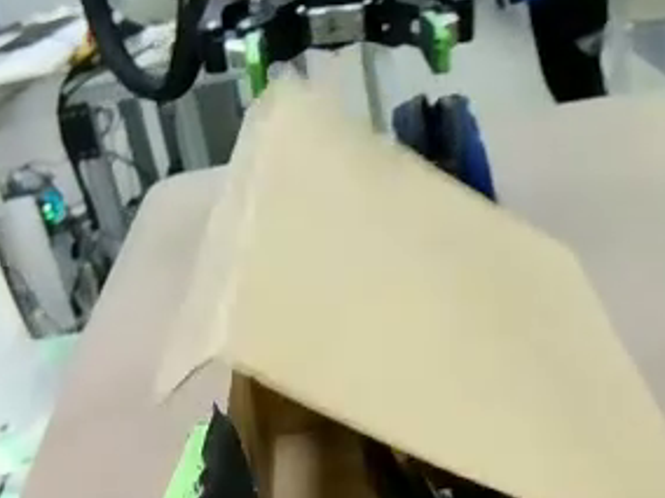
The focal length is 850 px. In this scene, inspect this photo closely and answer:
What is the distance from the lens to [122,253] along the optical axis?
0.78 m

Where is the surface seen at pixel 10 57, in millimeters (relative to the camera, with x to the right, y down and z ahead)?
(-938, -527, 2296)

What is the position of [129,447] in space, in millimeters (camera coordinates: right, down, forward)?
(-128, 124, 516)

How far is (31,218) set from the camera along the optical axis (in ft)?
7.45

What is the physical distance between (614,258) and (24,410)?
1.840 feet

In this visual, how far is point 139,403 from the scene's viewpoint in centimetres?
55.7

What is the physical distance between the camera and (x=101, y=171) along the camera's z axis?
92.39 inches

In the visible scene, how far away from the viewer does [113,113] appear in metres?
2.35

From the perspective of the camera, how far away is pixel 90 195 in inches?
93.70

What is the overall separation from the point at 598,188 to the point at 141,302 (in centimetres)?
40.0

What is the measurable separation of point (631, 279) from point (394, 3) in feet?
0.85

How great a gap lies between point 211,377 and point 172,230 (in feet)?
0.87

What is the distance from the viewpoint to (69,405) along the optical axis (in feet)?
1.87

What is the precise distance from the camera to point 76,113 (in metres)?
2.24

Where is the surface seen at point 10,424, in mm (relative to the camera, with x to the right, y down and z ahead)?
(-313, 171, 775)

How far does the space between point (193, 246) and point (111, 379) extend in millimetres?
205

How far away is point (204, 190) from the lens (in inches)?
35.01
